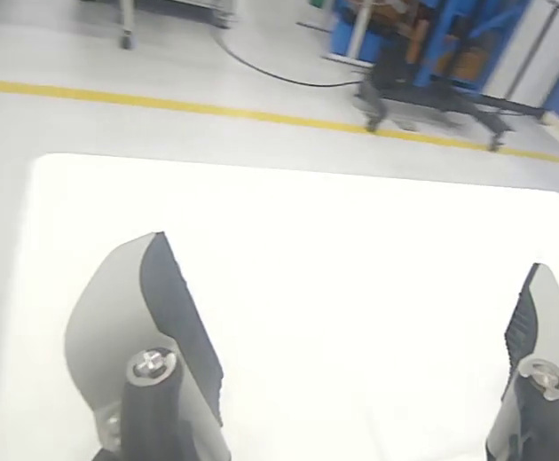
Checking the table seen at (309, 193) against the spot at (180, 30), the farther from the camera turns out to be the spot at (180, 30).
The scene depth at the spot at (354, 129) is 246.2 cm.
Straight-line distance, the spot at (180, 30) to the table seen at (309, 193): 262.0 cm.
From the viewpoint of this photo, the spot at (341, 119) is 252.9 cm away.
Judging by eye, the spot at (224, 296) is 46.7 cm from the camera.
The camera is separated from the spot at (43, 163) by 55.1 cm.
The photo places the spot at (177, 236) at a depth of 51.7 cm.
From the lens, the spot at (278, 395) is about 39.3 cm away.
